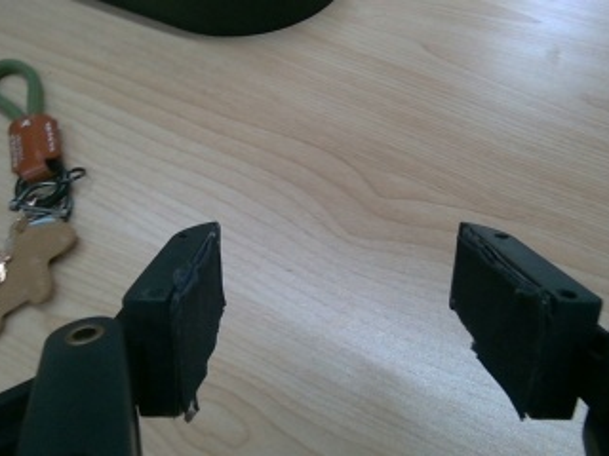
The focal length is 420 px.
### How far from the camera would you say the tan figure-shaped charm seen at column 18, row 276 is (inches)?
Roughly 7.2 inches from the viewpoint.

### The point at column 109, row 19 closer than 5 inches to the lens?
No.

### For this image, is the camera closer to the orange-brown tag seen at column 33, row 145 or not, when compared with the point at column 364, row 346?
No.

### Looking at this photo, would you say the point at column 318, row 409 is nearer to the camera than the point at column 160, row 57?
Yes.

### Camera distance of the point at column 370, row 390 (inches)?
It's 6.3 inches away.

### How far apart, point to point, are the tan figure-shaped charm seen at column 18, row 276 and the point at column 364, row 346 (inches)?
Approximately 6.1 inches.

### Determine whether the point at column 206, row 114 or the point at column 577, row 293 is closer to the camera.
the point at column 577, row 293

